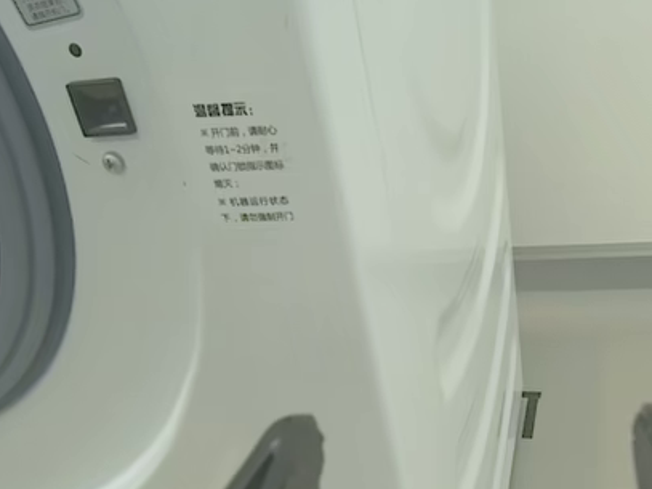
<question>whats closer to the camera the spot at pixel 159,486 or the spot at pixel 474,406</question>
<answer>the spot at pixel 159,486</answer>
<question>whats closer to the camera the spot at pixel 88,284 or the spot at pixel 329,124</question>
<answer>the spot at pixel 329,124</answer>
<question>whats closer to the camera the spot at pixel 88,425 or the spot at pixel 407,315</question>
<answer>the spot at pixel 407,315</answer>
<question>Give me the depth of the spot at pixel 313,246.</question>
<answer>30.5 centimeters</answer>
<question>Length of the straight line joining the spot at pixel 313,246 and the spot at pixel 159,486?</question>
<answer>16.8 centimeters</answer>
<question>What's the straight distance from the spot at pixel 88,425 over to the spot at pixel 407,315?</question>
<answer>17.4 centimeters</answer>
